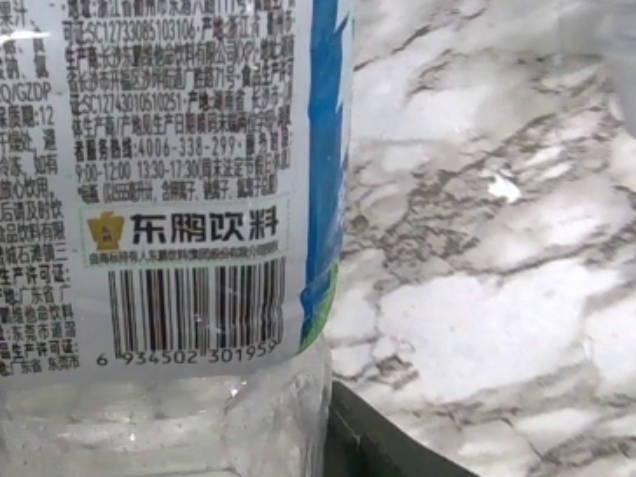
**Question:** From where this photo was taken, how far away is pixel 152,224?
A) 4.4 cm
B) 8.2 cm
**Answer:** B

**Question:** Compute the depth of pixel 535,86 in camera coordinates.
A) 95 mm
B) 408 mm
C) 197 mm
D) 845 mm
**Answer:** C

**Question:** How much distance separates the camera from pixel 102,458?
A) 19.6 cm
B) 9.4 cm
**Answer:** B

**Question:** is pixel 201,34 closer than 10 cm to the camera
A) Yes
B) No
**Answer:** A

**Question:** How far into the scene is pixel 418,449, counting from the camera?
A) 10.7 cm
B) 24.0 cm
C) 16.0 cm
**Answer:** A

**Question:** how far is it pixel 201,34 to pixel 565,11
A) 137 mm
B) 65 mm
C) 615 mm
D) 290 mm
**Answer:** A

